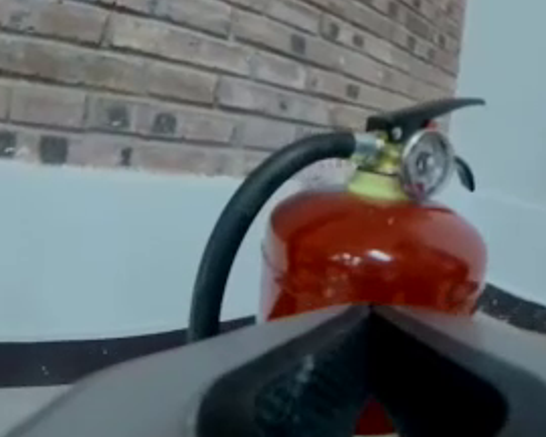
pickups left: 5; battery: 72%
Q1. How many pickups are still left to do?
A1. There are 5 pickups left.

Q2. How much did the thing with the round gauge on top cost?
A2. I can't tell its price from a photo.

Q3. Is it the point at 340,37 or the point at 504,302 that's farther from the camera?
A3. The point at 504,302.

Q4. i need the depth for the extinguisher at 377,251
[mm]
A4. 137 millimeters.

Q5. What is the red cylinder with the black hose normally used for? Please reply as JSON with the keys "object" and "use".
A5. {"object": "fire extinguisher", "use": "putting out small fires"}

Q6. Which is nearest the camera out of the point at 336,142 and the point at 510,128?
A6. The point at 336,142.

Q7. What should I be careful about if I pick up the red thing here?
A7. Keep it upright; don't squeeze the lever.

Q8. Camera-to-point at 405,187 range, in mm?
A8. 137 millimeters.

